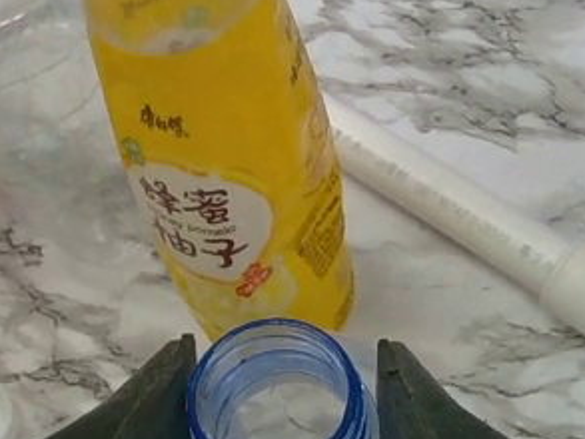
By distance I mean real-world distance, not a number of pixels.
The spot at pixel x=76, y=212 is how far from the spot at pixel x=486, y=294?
175 millimeters

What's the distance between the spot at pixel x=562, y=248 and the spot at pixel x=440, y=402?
210 millimeters

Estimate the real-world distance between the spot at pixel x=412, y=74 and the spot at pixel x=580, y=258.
145 millimeters

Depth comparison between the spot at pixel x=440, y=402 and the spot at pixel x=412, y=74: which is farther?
the spot at pixel x=412, y=74

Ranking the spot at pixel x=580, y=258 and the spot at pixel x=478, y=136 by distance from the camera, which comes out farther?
the spot at pixel x=478, y=136

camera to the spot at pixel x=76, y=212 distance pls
331 millimeters

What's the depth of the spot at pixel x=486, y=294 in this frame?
326 millimeters

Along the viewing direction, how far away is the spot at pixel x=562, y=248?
300 millimeters

